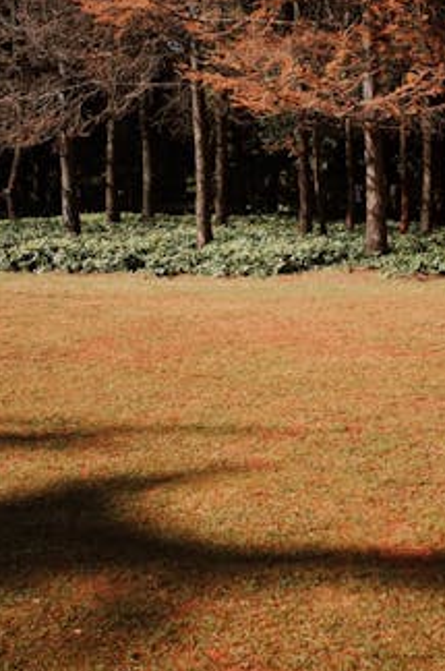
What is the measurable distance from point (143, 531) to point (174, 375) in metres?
2.99

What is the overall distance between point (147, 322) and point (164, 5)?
633 cm

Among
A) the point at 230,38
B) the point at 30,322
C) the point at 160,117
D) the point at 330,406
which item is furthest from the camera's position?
the point at 160,117

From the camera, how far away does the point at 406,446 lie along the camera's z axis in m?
5.65

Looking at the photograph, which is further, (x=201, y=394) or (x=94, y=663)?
(x=201, y=394)

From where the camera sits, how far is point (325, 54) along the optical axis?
45.5 feet

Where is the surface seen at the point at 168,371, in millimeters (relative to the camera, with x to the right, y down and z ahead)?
(-399, 260, 7668)

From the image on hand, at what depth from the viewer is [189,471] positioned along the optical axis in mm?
5315

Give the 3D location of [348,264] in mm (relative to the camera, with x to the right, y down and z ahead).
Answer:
(1778, -1008, 14091)

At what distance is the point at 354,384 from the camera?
7153 mm

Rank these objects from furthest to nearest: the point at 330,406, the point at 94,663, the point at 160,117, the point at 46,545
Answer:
the point at 160,117 → the point at 330,406 → the point at 46,545 → the point at 94,663

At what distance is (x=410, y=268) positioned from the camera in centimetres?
1317

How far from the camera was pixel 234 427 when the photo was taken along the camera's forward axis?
6.10 metres

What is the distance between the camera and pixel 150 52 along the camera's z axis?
17.0 metres

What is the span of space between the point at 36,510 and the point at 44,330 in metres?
4.85

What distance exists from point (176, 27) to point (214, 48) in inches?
36.7

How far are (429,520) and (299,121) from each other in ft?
41.8

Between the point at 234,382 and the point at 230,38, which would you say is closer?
the point at 234,382

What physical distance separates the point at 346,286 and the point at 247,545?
27.5ft

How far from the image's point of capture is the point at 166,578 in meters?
4.10

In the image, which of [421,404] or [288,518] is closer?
[288,518]

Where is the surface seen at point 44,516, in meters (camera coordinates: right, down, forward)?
(-0.81, 0.82, 4.80)

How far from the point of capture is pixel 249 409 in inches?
257
